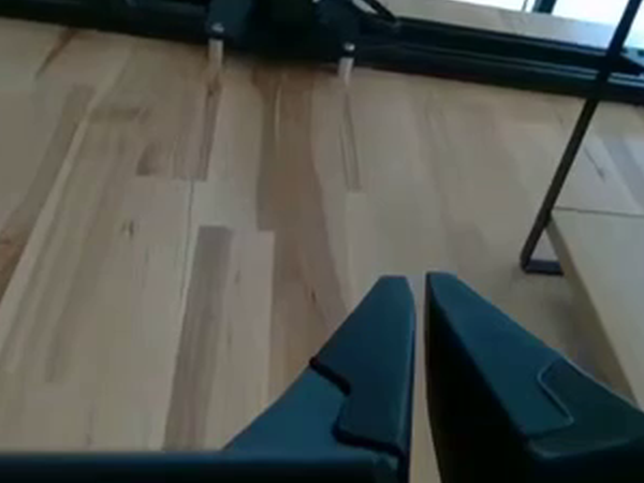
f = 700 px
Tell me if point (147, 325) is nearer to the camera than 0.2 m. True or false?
false

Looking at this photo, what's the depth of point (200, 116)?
approximately 0.495 m

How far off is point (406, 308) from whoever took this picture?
approximately 0.091 m

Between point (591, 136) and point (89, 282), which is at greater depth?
point (591, 136)

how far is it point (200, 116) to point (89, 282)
approximately 0.172 m

